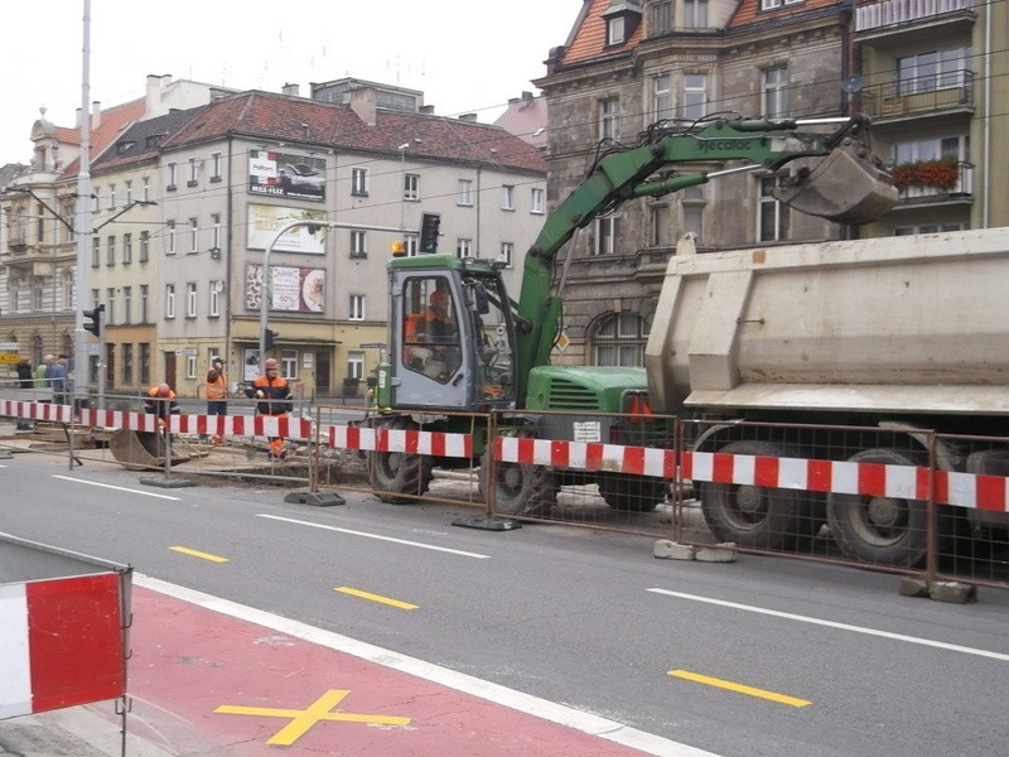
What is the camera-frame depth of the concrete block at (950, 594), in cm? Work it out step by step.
Edge pixels: (929, 589), (977, 595)
Actual size parallel to the image plane ≈ 38.1 cm
Size in pixels = √((977 - 929)² + (595 - 589)²) = 48 px
Focal length ≈ 1230 px
Depth = focal length × actual size / size in pixels = 1230 × 38.1 / 48 = 976.3 cm
